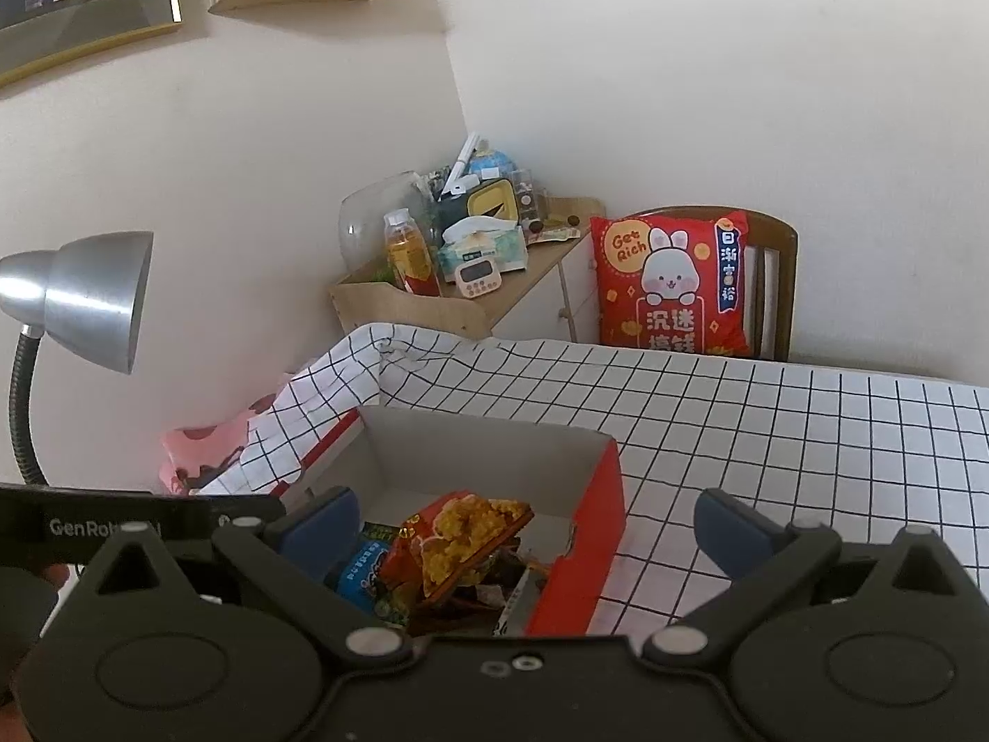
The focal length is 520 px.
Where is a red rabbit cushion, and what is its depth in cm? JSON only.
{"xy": [669, 275], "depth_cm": 109.4}
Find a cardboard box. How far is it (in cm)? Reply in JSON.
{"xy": [398, 458], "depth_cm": 53.1}
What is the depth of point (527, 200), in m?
1.183
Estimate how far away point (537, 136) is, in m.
1.211
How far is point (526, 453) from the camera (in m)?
0.455
